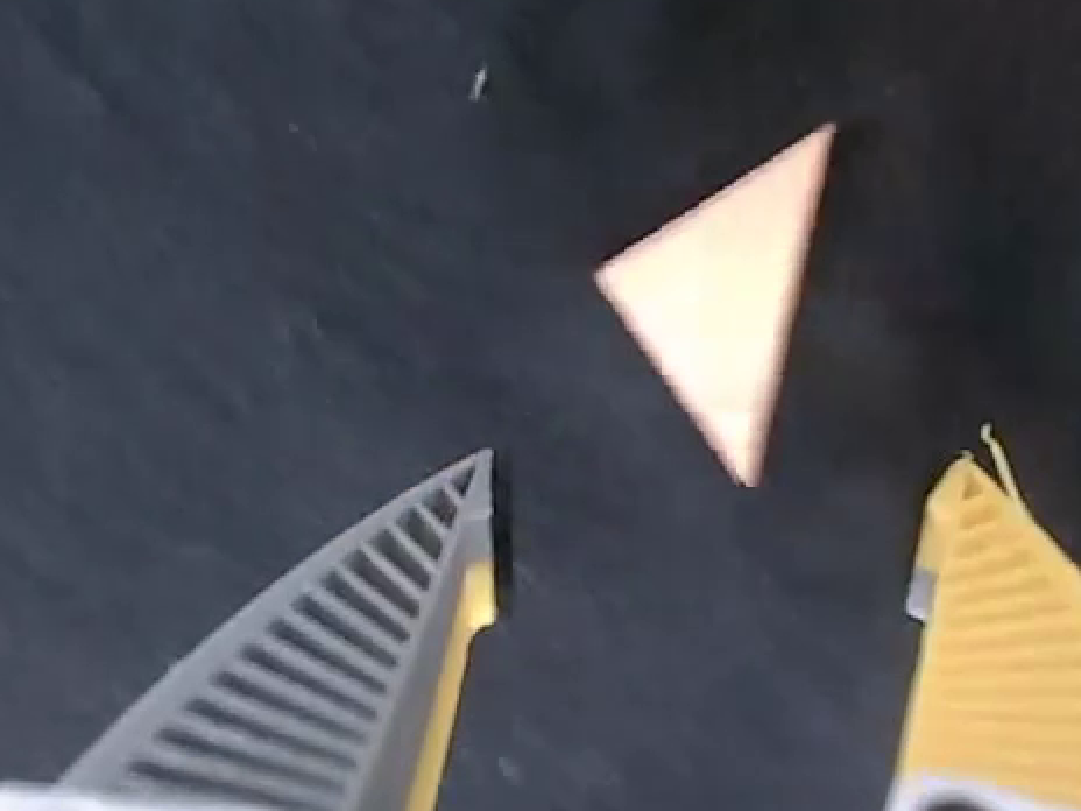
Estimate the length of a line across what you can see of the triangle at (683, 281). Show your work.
Real size ≈ 2.6 cm
Opposite edges: (604, 264), (795, 306)
Apparent size = √((795 − 604)² + (306 − 264)²) = 196 px
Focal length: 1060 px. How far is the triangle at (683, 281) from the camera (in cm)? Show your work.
Distance = focal length × real size ÷ apparent size = 1060 × 2.6 ÷ 196 = 14.1 cm
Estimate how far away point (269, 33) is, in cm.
14.6
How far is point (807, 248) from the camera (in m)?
0.137
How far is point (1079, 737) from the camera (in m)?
0.083
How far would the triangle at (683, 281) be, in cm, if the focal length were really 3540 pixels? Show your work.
Distance = focal length × real size ÷ apparent size = 3540 × 2.6 ÷ 196 = 47.0 cm
